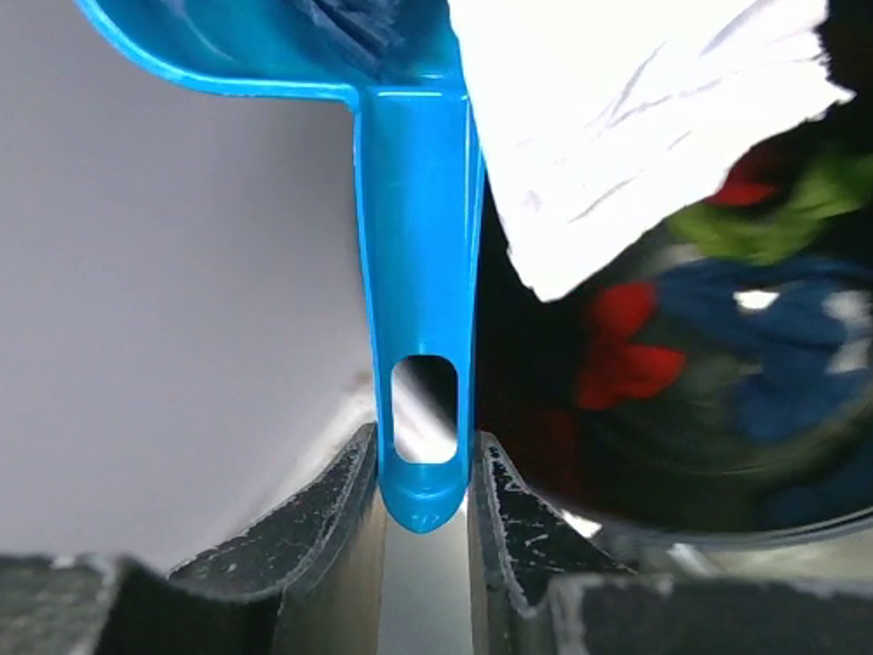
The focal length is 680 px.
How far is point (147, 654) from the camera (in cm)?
3.3
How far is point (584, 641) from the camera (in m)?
0.032
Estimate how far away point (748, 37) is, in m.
0.086
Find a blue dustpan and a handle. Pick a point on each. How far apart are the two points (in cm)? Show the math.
Blue dustpan: pixel (237, 42), depth ≈ 9.9 cm
Handle: pixel (419, 159), depth ≈ 10.1 cm
Offset in the image plane ≈ 3.1 cm
Depth offset = 10.1 − 9.9 = 0.2 cm
Distance = √(offset in the image plane² + depth offset²) = √(3.1² + 0.2²) = 3.1 cm
